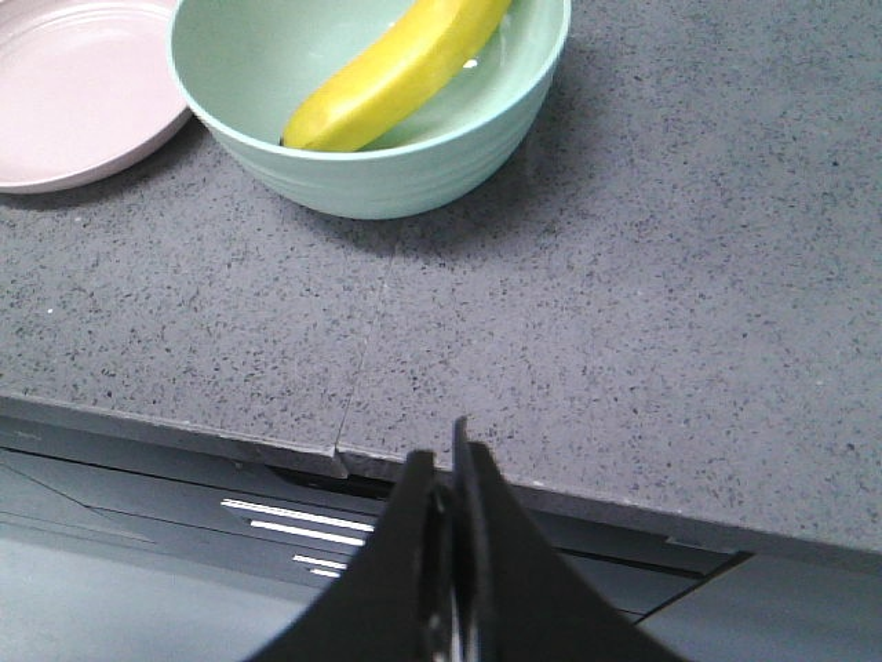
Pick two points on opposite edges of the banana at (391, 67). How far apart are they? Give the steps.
Actual size: about 4.2 cm
Edge pixels: (371, 44), (424, 104)
Size in the image = sqrt((424 - 371)^2 + (104 - 44)^2) = 80 px
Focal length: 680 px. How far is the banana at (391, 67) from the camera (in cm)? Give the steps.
Depth = focal length * actual size / size in the image = 680 * 4.2 / 80 = 35.7 cm
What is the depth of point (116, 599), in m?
1.101
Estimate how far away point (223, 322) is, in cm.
35.8
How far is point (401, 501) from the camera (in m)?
0.093
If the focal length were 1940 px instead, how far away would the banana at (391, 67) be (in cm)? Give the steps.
Depth = focal length * actual size / size in the image = 1940 * 4.2 / 80 = 101.8 cm
